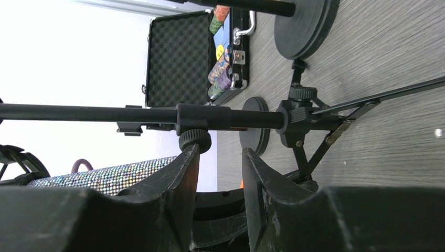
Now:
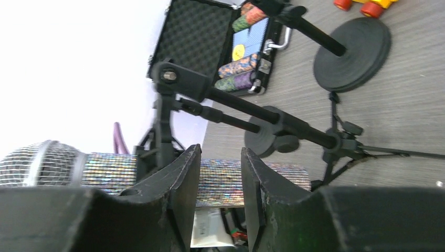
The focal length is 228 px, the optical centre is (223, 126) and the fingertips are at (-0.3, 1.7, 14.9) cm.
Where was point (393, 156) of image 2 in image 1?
[366, 110]
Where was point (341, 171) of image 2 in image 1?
[324, 151]
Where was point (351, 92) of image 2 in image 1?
[317, 50]
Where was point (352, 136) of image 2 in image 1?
[308, 103]
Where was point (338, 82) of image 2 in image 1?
[297, 46]
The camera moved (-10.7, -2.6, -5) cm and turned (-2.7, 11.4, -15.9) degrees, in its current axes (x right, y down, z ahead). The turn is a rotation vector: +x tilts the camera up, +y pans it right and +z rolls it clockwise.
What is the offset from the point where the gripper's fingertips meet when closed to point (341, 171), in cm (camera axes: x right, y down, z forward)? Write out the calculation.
Same point in image 1: (324, 151)
Lens distortion: small
Corrected for the turn = (324, 151) rotated by (2.7, -11.4, 15.9) degrees = (265, 158)
Parallax in x = 265 - 341 = -76 px
Pixels from centre = 265 - 223 = 42 px
Depth = (focal length * move right - pixels from centre * move ahead) / parallax = (228 * (-10.7) - 42 * (-5)) / (-76) = (-2439.6 - (-210)) / (-76) = -2229.6 / (-76) = 29.3 cm
Right of the camera ≈ 15.3 cm
Down from the camera ≈ 5.9 cm
Offset = (right, down, depth) - fingertips = (15.3, 5.9, 29.3) - (-0.3, 1.7, 14.9) = (15.6, 4.2, 14.4) cm
If I closed now, would that point be between the fingertips? no
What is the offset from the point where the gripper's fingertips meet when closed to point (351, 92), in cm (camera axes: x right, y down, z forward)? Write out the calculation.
Same point in image 1: (317, 50)
Lens distortion: small
Corrected for the turn = (317, 50) rotated by (2.7, -11.4, 15.9) degrees = (286, 65)
Parallax in x = 286 - 351 = -65 px
Pixels from centre = 286 - 223 = 63 px
Depth = (focal length * move right - pixels from centre * move ahead) / parallax = (228 * (-10.7) - 63 * (-5)) / (-65) = (-2439.6 - (-315)) / (-65) = -2124.6 / (-65) = 32.7 cm
Right of the camera ≈ 18.6 cm
Down from the camera ≈ -5.0 cm
Offset = (right, down, depth) - fingertips = (18.6, -5.0, 32.7) - (-0.3, 1.7, 14.9) = (18.9, -6.7, 17.8) cm
If I closed now, would that point be between the fingertips? no
